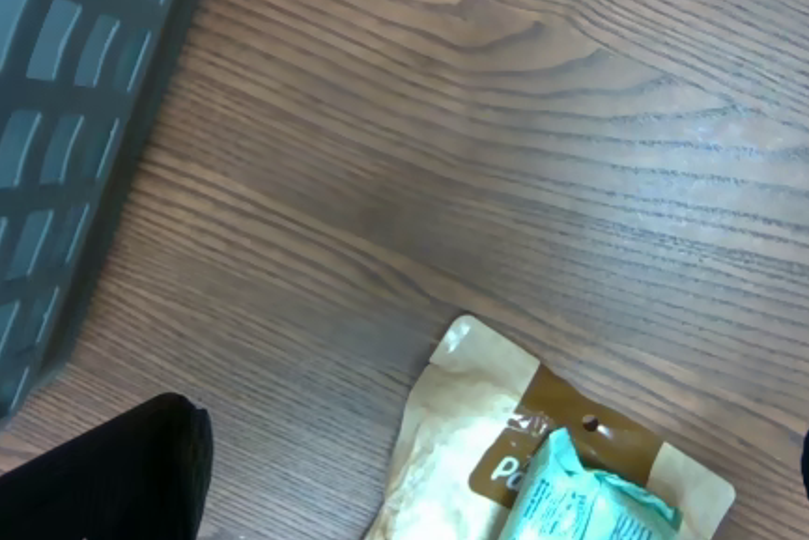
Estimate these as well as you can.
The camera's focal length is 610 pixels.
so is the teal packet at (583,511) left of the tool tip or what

no

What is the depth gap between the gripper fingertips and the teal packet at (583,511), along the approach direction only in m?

0.099 m

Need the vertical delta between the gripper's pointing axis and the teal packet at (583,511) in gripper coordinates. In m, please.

0.146 m down

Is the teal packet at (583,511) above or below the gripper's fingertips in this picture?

below

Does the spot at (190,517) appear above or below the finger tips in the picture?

below

